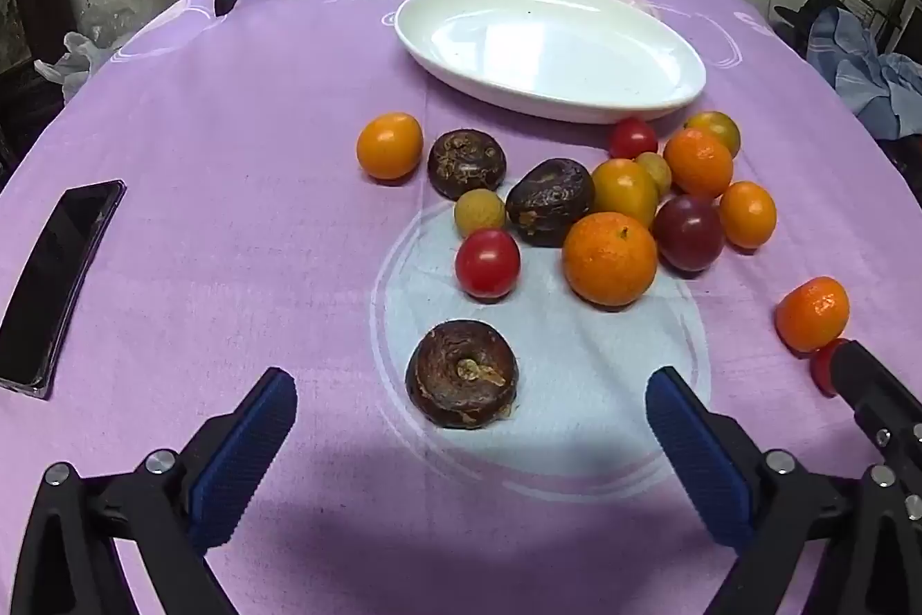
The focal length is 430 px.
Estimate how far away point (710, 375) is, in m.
0.170
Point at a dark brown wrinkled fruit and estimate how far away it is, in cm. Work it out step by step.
Location: (462, 371)
Edges: (405, 374), (517, 374)
Apparent size = 517 - 405 = 112 px
Actual size ≈ 4.1 cm
Depth = focal length · actual size / apparent size = 430 · 4.1 / 112 = 15.7 cm
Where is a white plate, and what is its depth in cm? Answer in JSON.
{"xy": [531, 46], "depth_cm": 33.2}
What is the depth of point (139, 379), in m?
0.152
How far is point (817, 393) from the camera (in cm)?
15.9
